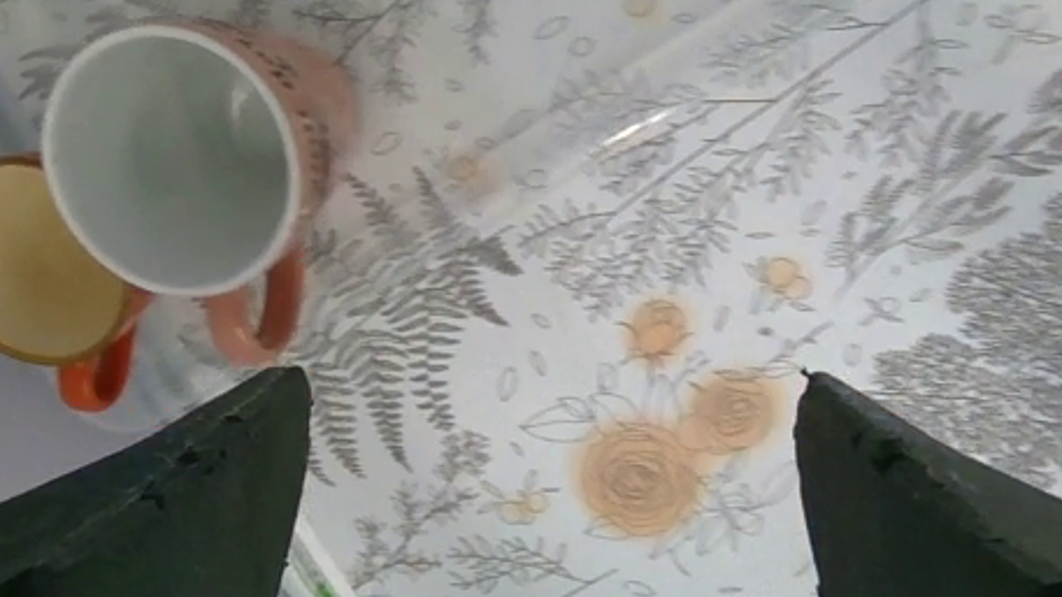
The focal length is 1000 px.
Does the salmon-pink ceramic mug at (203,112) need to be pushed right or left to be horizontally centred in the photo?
right
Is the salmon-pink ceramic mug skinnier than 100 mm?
Yes.
